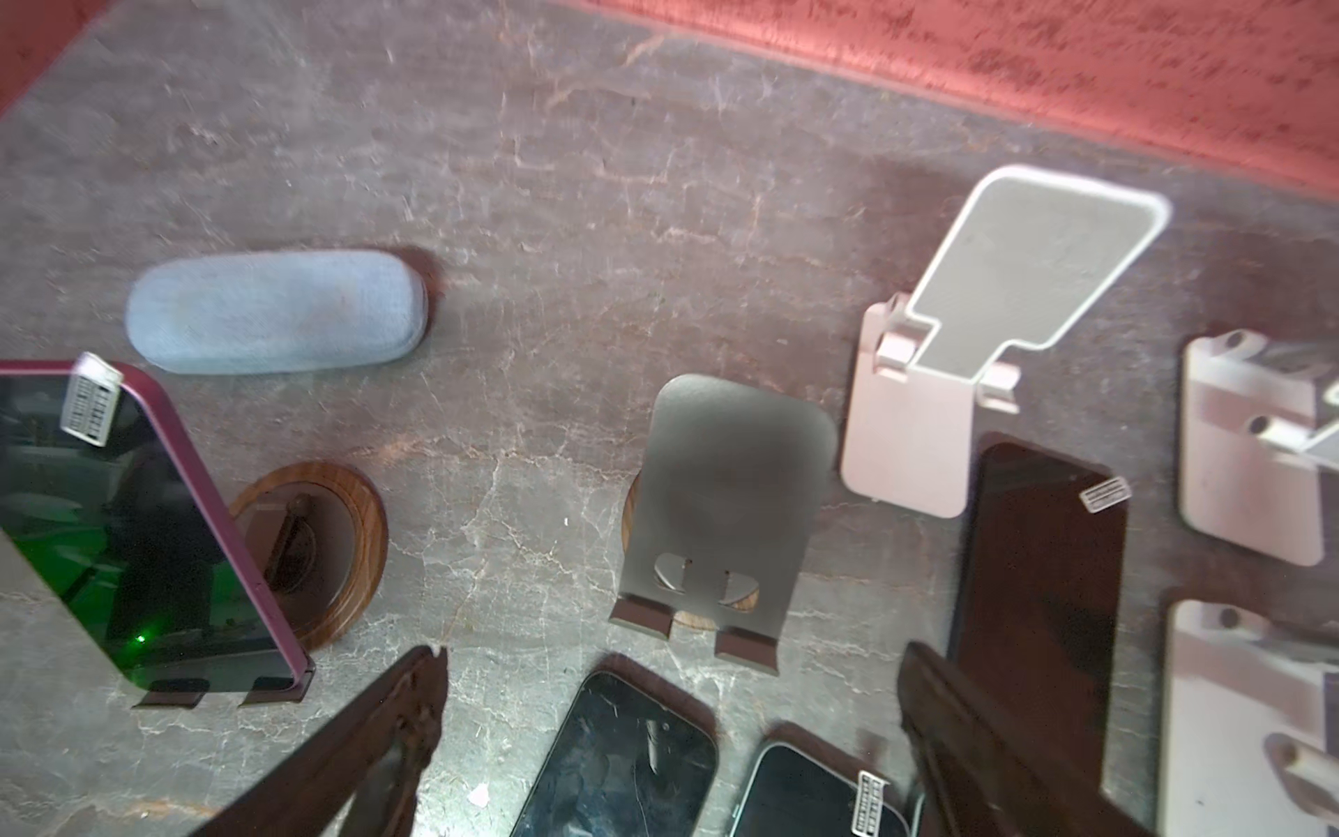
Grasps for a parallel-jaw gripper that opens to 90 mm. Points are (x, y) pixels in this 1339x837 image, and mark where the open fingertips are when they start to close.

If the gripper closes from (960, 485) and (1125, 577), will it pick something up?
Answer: No

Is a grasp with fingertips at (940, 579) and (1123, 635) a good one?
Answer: Yes

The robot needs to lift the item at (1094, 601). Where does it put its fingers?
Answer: [[944, 557], [1124, 625]]

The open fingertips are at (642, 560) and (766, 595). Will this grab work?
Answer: No

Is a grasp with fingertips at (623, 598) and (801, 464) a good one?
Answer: No

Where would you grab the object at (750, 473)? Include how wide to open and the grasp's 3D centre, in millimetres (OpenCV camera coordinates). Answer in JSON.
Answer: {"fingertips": [[611, 499], [825, 559]], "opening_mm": 90, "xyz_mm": [22, 47, 194]}

